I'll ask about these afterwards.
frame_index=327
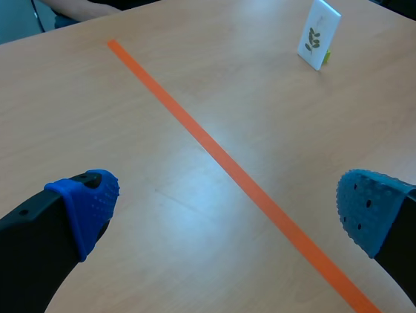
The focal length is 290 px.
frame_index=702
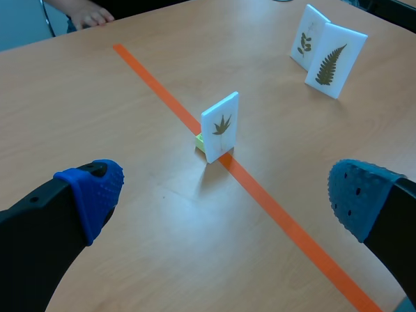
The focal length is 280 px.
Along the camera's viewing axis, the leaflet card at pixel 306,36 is 49.4 cm out.
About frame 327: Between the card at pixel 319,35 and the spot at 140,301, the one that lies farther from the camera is the card at pixel 319,35.
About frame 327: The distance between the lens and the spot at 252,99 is 45.5 cm.
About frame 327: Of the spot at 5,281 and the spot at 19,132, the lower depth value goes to the spot at 5,281.
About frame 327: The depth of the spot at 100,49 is 52.0 cm.
